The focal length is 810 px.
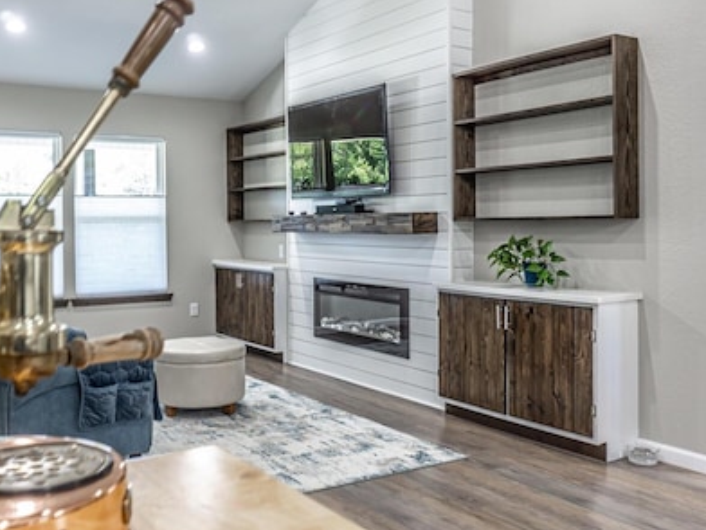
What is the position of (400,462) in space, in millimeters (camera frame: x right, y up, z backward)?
(238, -996, -4067)

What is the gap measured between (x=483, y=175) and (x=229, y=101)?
147 inches

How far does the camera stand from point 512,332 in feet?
14.8

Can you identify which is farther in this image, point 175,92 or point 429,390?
point 175,92

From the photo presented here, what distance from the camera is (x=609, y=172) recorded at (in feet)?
14.6

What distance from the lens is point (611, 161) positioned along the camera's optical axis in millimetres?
4315

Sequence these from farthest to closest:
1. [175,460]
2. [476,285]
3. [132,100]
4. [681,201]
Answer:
[132,100] → [476,285] → [681,201] → [175,460]

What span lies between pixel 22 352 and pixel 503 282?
4.62 m

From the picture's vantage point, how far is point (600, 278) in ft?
14.8

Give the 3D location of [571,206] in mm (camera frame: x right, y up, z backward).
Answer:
(1224, 327, -4664)

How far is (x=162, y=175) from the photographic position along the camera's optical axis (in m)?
7.76

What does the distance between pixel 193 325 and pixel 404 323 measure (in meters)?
3.05

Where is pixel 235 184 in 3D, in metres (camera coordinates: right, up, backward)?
(-1.19, 0.80, -8.04)

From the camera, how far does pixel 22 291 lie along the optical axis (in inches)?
23.5

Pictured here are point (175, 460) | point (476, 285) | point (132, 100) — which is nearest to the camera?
point (175, 460)

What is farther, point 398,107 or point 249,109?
point 249,109

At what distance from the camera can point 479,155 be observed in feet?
17.2

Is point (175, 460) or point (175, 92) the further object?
point (175, 92)

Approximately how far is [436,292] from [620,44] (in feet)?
6.09

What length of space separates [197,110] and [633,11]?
4694mm

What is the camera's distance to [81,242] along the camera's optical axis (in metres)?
7.27

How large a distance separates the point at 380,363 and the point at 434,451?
1.58 metres

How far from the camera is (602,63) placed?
4458 millimetres
